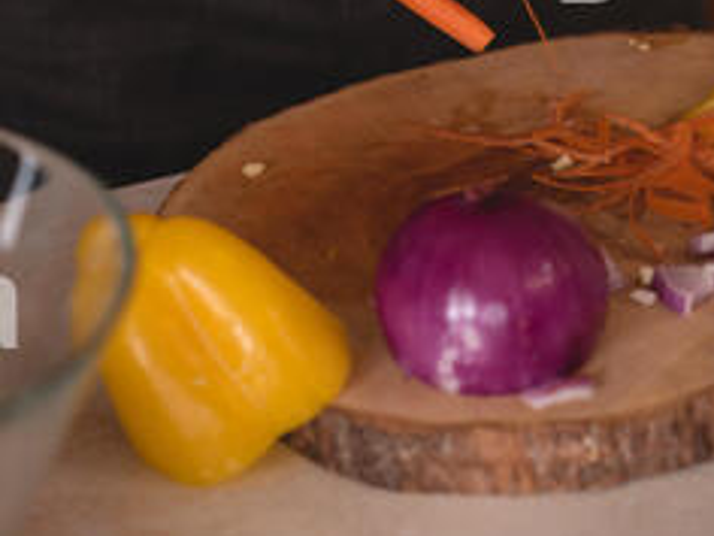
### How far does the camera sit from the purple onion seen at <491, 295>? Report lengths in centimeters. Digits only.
79

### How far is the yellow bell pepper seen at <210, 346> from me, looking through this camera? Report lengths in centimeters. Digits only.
80

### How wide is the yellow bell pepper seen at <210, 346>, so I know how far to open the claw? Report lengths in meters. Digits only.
0.07

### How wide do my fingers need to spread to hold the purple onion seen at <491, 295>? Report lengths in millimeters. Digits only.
76

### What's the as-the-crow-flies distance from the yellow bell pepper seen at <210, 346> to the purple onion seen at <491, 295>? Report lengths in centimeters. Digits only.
10

